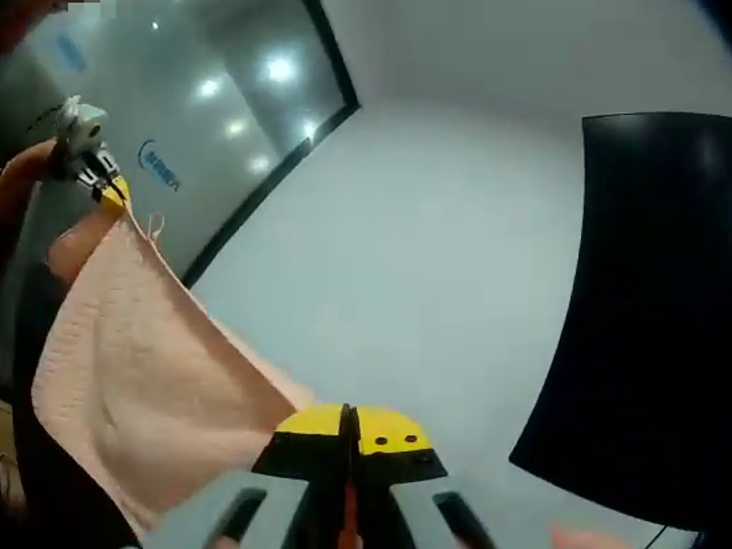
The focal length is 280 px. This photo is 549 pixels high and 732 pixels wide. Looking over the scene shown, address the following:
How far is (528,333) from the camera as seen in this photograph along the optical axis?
70.1 centimetres

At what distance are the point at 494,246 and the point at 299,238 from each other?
71.0 cm

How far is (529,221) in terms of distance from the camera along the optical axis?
0.86 meters

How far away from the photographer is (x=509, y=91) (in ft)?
3.31

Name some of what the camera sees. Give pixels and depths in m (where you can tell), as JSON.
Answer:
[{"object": "dark panel", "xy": [651, 302]}, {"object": "pale wall", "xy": [436, 262], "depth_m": 0.880}, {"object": "towel", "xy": [130, 370]}]

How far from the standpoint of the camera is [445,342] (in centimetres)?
75.4

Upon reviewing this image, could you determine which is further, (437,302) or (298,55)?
(298,55)

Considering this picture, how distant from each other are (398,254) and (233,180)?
31.13 inches

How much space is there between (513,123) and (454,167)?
0.50 m

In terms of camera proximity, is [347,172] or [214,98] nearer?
[214,98]

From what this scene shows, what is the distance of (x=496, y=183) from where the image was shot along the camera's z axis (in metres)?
0.97

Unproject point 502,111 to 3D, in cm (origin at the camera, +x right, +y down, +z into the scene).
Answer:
(69.7, -81.6, 112.9)

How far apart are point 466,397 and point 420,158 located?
0.94 metres

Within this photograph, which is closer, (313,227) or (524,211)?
(524,211)

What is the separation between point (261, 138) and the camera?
1.11 metres

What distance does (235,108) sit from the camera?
3.070 feet

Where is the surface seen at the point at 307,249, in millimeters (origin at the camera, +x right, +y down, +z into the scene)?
(-215, -94, 1031)

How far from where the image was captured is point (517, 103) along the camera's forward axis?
1.04 meters
